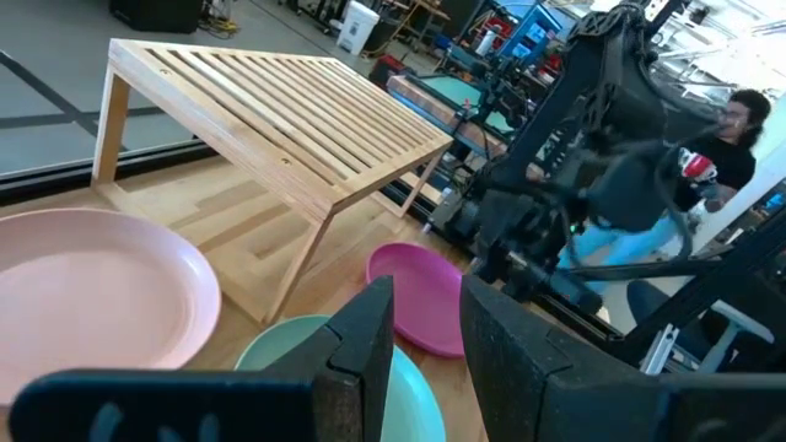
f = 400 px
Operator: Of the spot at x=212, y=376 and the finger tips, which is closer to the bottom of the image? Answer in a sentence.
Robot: The spot at x=212, y=376 is closer to the bottom edge than the finger tips.
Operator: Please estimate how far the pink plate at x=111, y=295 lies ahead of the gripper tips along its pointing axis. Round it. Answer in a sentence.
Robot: I'd say 21 cm.
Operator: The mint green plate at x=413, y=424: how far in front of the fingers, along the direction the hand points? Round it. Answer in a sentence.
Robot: I'd say 20 cm.
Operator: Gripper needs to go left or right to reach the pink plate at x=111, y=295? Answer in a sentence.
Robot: For the pink plate at x=111, y=295, it's left.
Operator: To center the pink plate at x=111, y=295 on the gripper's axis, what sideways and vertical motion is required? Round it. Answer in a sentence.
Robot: The in-plane displacement from the gripper axis to the pink plate at x=111, y=295 amounts to 26 cm to the left and 12 cm down.
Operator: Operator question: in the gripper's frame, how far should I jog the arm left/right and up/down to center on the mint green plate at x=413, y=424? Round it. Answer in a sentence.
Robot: Move 1 cm to the right and 26 cm down.
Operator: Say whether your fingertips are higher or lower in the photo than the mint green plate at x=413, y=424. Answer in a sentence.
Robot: The fingertips are higher in the photo.
